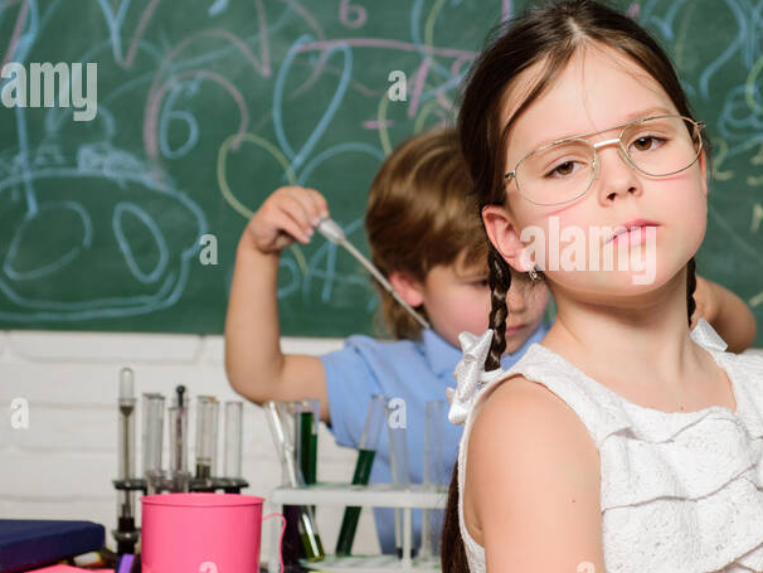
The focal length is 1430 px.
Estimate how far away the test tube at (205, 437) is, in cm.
165.1
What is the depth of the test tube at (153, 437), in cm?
165.1
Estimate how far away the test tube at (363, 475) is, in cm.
164.1
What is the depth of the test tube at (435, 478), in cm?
160.6
